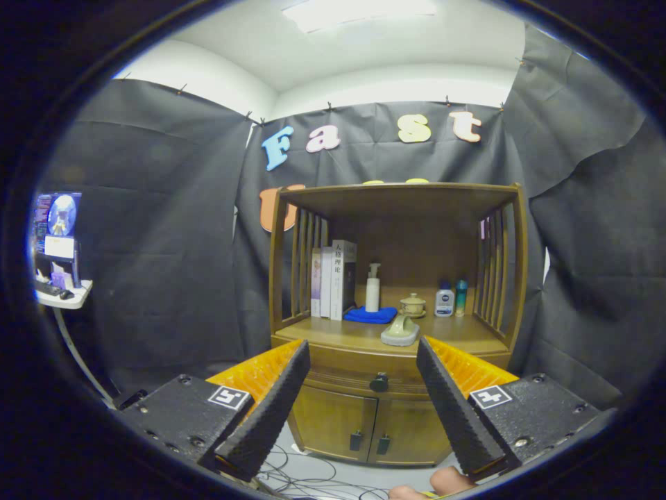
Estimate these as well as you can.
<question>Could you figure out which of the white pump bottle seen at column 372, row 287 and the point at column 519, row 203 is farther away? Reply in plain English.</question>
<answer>I'd go with the white pump bottle seen at column 372, row 287.</answer>
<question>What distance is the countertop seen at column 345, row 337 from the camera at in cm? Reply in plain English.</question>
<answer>Depth: 49.3 cm.</answer>
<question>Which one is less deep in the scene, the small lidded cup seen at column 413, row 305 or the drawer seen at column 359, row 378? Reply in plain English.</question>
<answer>The drawer is nearer.</answer>
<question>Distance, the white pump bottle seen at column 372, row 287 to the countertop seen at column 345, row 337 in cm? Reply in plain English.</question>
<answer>Estimated: 26.9 cm.</answer>
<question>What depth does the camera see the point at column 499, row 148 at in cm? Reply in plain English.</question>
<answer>I'd estimate 91.8 cm.</answer>
